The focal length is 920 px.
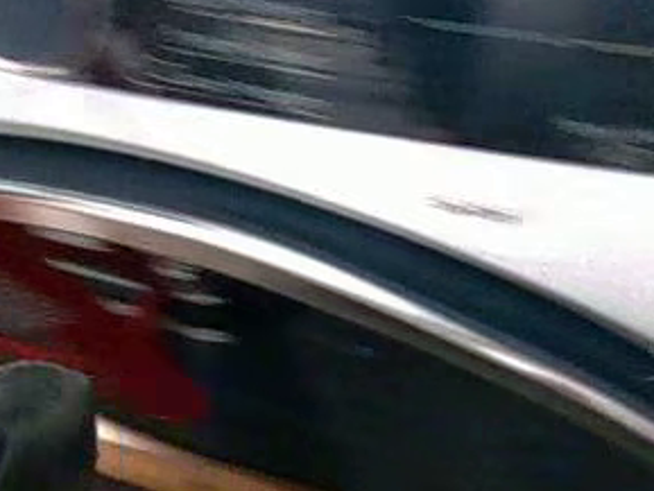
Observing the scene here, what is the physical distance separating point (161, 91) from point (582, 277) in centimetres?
10.9

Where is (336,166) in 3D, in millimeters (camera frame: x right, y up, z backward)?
(2, 18, -220)

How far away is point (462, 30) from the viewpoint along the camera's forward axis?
173mm

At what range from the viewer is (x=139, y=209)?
9.85 inches

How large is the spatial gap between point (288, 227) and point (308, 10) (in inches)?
2.93

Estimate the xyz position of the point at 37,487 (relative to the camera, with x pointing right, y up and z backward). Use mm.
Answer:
(-24, -20, -72)

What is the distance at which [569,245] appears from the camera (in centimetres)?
21.6

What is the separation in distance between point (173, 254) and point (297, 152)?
6.2cm

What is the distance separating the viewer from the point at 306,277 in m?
0.247

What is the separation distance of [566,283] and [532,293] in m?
0.011

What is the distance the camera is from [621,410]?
0.254m

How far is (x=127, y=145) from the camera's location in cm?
24.1

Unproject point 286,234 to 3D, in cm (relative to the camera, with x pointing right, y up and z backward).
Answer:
(-1.1, 0.3, -24.2)

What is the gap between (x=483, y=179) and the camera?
206mm

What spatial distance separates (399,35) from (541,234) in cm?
6.4

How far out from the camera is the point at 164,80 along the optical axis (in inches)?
8.28

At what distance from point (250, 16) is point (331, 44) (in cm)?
1.7

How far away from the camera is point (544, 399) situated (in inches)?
10.20
